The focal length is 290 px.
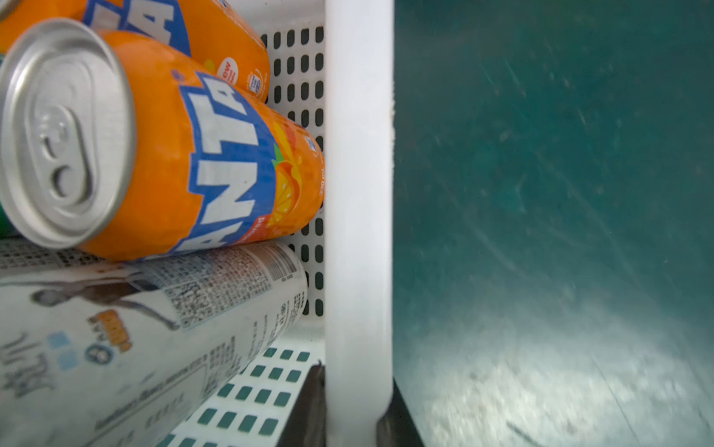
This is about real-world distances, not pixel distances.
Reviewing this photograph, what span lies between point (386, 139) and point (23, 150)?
0.110 meters

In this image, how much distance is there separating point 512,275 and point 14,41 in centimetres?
22.2

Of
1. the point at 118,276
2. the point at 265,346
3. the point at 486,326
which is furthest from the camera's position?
the point at 486,326

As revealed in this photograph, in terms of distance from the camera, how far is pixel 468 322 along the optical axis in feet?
0.540

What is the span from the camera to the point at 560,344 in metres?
0.155

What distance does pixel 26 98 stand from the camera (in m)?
0.084

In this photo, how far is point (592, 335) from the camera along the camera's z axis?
0.152 m

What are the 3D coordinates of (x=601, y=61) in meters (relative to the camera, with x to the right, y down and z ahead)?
(0.125, -0.077, 0.148)

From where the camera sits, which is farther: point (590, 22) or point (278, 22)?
point (278, 22)

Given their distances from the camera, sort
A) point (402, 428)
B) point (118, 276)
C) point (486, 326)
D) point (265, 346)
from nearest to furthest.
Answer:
1. point (402, 428)
2. point (118, 276)
3. point (265, 346)
4. point (486, 326)

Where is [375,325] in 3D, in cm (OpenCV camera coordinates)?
(0.4, 2.3, 6.8)

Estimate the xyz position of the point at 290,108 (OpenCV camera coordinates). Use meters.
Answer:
(-0.042, -0.067, 0.177)

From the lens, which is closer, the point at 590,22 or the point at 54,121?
the point at 54,121

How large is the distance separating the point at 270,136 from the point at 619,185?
174 millimetres

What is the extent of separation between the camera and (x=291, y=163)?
13.1 centimetres

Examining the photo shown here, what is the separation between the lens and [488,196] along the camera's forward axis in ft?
0.530

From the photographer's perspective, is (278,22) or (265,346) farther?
(278,22)

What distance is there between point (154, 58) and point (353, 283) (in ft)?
0.295

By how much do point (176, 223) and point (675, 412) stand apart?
9.43 inches

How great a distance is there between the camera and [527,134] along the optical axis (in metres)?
0.156

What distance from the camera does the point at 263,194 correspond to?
0.391 feet

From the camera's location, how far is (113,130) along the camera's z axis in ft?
0.255

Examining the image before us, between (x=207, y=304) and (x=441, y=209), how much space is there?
0.127 metres
